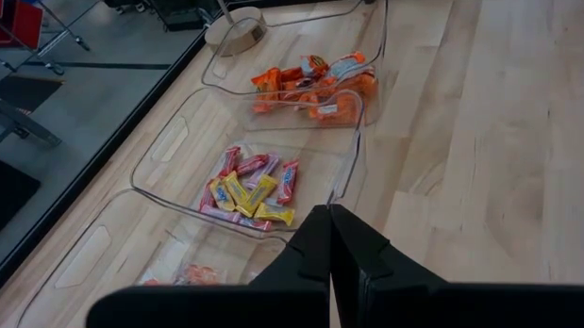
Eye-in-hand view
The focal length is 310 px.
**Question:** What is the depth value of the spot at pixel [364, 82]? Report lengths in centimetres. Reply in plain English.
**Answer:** Relative to the camera, the spot at pixel [364, 82] sits at a depth of 44.7 centimetres.

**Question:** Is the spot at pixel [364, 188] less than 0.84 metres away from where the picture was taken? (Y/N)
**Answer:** Y

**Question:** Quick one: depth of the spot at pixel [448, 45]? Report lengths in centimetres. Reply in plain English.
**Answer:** In this image, the depth of the spot at pixel [448, 45] is roughly 46.8 centimetres.

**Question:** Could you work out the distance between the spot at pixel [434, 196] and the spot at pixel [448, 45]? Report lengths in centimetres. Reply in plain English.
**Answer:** The distance from the spot at pixel [434, 196] to the spot at pixel [448, 45] is 26.9 centimetres.

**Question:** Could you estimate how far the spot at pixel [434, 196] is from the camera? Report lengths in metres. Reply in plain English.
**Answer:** The distance between the lens and the spot at pixel [434, 196] is 0.336 metres.

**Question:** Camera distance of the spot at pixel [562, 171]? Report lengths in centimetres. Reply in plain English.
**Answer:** The spot at pixel [562, 171] sits 30.7 centimetres from the camera.

